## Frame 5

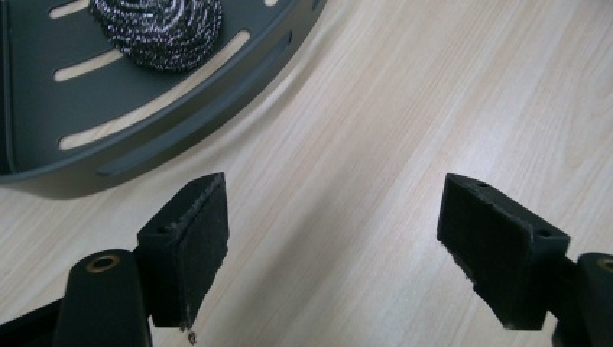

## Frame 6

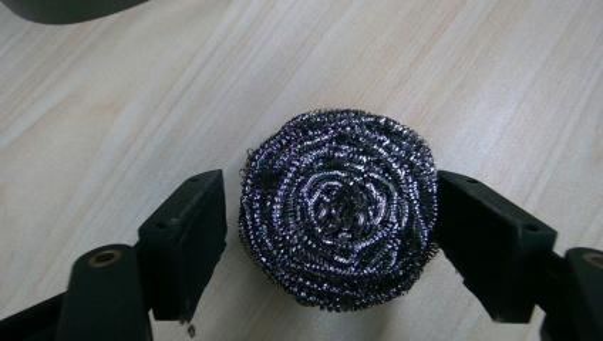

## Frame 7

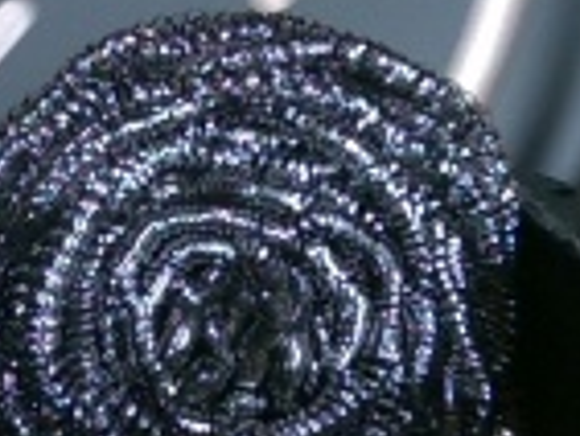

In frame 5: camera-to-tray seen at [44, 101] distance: 16.8 cm
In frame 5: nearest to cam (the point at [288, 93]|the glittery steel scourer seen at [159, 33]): The glittery steel scourer seen at [159, 33]
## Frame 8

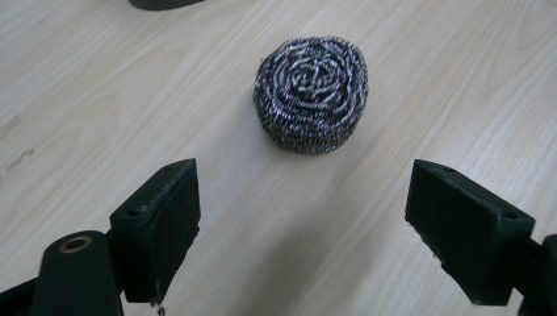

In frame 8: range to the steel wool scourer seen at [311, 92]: 13.0 cm
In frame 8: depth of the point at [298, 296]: 14.0 cm
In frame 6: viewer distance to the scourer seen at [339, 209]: 8.2 cm
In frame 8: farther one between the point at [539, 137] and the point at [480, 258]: The point at [539, 137]
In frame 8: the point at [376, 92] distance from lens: 17.3 cm
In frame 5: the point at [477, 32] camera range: 19.1 cm
